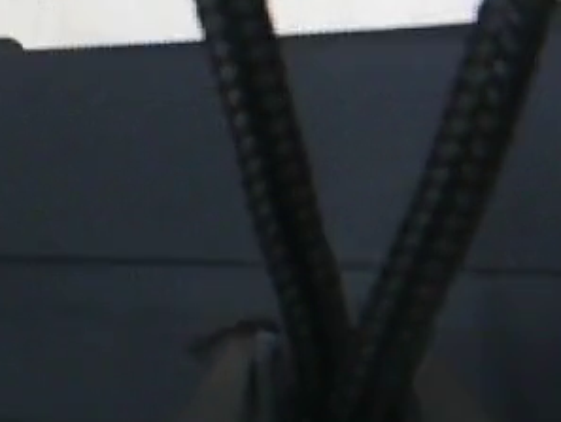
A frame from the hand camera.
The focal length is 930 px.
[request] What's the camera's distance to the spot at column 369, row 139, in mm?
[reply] Around 202 mm.
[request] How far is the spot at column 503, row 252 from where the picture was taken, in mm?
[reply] Roughly 184 mm from the viewpoint.
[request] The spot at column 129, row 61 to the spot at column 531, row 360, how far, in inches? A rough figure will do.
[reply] Looks like 5 in.
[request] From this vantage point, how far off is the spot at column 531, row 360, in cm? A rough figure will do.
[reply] The spot at column 531, row 360 sits about 18 cm away.
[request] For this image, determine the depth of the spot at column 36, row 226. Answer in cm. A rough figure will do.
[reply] Roughly 23 cm from the viewpoint.
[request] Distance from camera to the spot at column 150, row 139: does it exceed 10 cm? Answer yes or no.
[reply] yes
